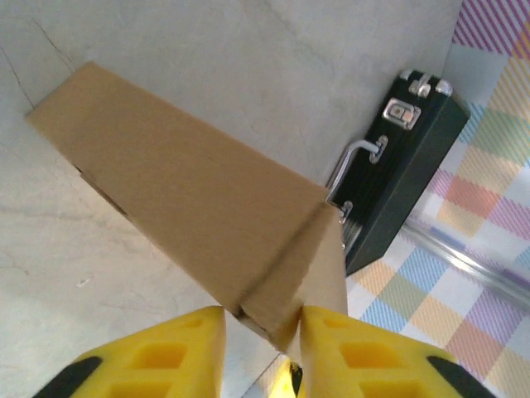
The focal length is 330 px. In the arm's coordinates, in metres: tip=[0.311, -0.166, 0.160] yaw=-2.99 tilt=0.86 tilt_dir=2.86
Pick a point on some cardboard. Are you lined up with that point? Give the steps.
Cardboard: at (252, 230)
Where the gripper would land if it went straight down: (263, 323)
Gap right in the picture ~ 0.013 m (measured in the arm's xy plane; from this camera angle, the point appears left of the landing spot)
Gap up in the picture ~ 0.016 m
Picture right, in the arm's axes = (cos(yaw), sin(yaw)) = (cos(-2.99), sin(-2.99)) = (-0.989, -0.151)
Picture up, in the arm's axes = (-sin(yaw), cos(yaw)) = (0.151, -0.989)
Move = gap right * picture right + gap up * picture up = 0.013 * (-0.989, -0.151) + 0.016 * (0.151, -0.989) = (-0.010, -0.018) m
Target = tip + move = (0.311, -0.166) + (-0.010, -0.018) = (0.301, -0.184) m
Length of the move = sqrt((-0.010)**2 + (-0.018)**2) = 0.021 m
Lined up (within 0.02 m)? 0.021 >= 0.02, so no
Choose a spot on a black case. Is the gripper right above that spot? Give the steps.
Black case: at (382, 186)
Where the gripper would land if it went straight down: (263, 323)
Gap right in the picture ~ 0.296 m
Gap up in the picture ~ -0.188 m (measured in the arm's xy plane; from this camera angle, the point appears above the landing spot)
Picture right, in the arm's axes = (cos(yaw), sin(yaw)) = (cos(-2.99), sin(-2.99)) = (-0.989, -0.151)
Picture up, in the arm's axes = (-sin(yaw), cos(yaw)) = (0.151, -0.989)
Move = gap right * picture right + gap up * picture up = 0.296 * (-0.989, -0.151) + (-0.188) * (0.151, -0.989) = (-0.321, 0.141) m
Target = tip + move = (0.311, -0.166) + (-0.321, 0.141) = (-0.010, -0.025) m
Length of the move = sqrt((-0.321)**2 + 0.141**2) = 0.351 m
Lined up (within 0.02 m)? 0.351 >= 0.02, so no
